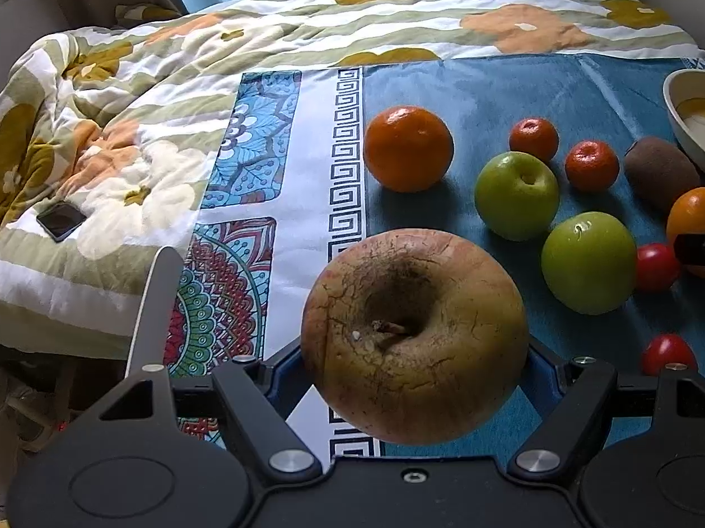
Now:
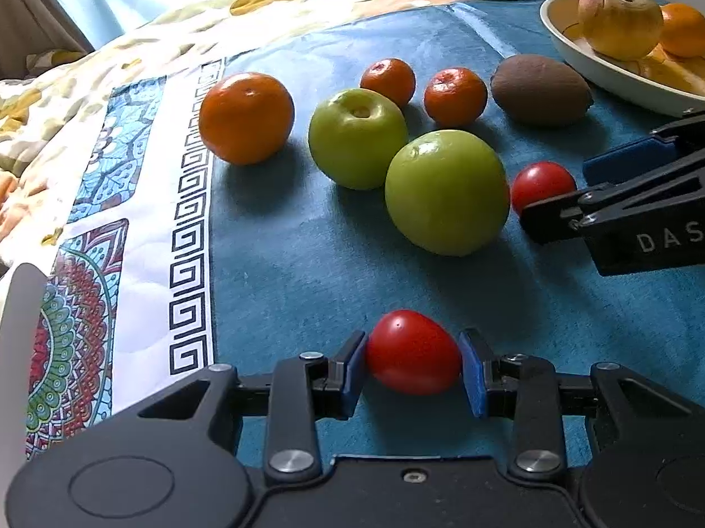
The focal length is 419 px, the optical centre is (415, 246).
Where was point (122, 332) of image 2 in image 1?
[272, 330]
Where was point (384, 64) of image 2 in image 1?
[535, 123]
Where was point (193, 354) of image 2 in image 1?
hidden
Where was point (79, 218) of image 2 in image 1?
[216, 206]
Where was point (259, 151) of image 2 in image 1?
[419, 184]
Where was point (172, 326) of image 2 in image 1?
hidden
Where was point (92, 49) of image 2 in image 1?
[186, 10]
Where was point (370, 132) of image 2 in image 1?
[535, 198]
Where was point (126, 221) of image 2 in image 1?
[272, 220]
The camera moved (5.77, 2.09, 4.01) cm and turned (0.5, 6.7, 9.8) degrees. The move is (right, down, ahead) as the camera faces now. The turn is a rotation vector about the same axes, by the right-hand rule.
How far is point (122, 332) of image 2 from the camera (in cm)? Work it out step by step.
Match in image 1: (272, 330)
Lens distortion: too large to triangulate
Depth ≈ 18.0 cm
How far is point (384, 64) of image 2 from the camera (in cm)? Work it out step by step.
Match in image 1: (535, 123)
Lens distortion: too large to triangulate
Depth ≈ 25.6 cm
